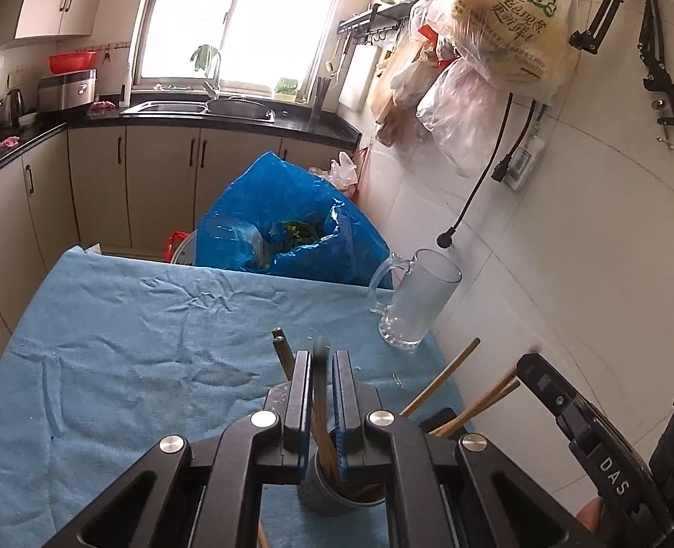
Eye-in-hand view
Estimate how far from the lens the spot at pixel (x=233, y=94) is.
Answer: Approximately 146.8 centimeters
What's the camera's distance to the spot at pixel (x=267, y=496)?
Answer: Approximately 24.6 centimeters
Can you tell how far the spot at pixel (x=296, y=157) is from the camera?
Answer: Approximately 130.0 centimeters
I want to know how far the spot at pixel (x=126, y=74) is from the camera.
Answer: Approximately 113.3 centimeters
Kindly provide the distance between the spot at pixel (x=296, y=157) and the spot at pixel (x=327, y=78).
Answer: Approximately 60.0 centimeters
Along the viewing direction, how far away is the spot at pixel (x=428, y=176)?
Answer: Approximately 77.7 centimeters
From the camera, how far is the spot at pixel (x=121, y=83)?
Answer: Approximately 116.3 centimeters
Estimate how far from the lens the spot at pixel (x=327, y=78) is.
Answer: Approximately 143.8 centimeters
